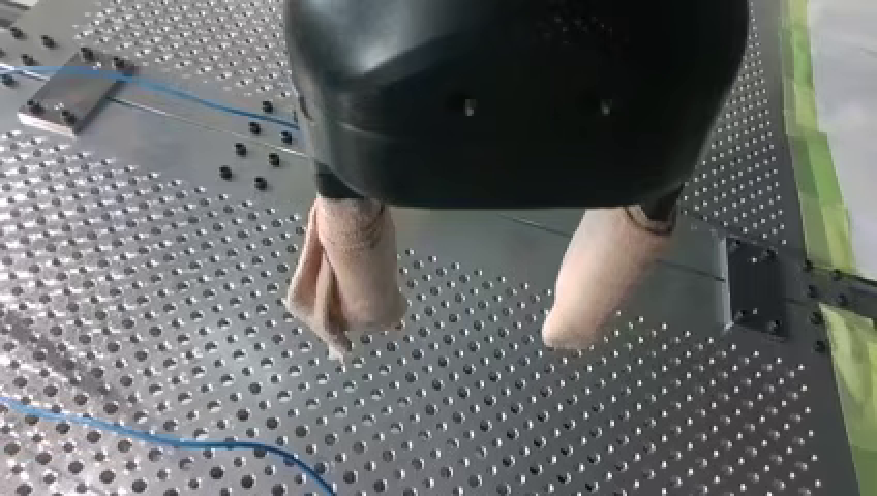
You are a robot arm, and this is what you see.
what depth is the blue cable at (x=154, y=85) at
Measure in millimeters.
575mm
